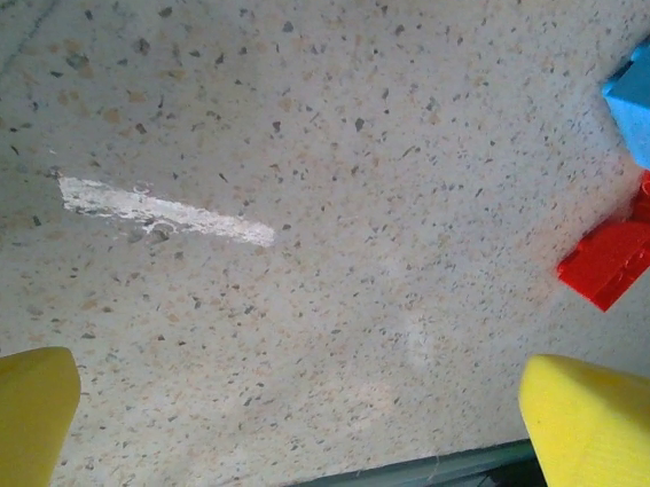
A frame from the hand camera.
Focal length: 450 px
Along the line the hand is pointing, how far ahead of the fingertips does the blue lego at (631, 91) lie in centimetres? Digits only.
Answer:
10.7
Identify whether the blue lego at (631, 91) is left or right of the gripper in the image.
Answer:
right
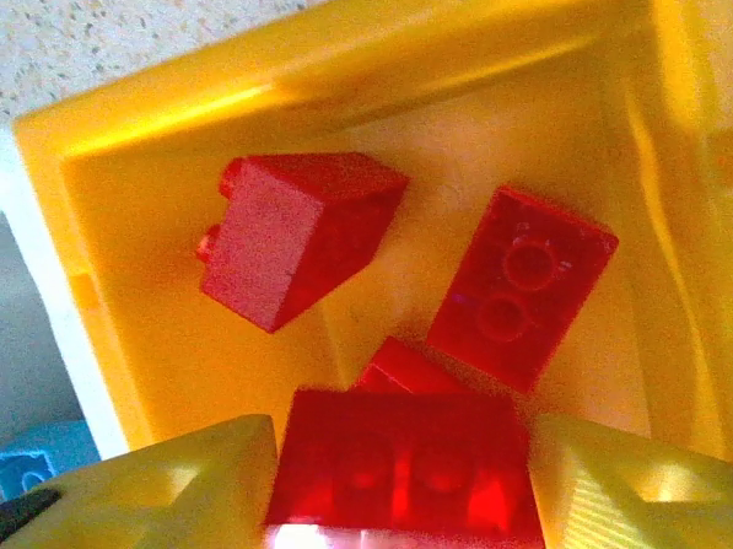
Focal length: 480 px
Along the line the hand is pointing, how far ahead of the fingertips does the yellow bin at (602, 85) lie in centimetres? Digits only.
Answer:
6.5
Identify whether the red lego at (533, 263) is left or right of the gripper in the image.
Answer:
right
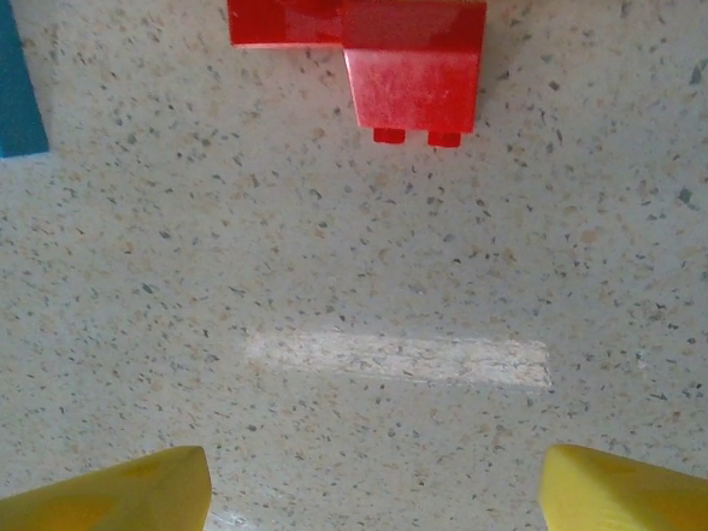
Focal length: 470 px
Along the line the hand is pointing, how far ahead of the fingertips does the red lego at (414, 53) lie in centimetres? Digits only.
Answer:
5.2
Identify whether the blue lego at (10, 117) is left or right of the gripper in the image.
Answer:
left
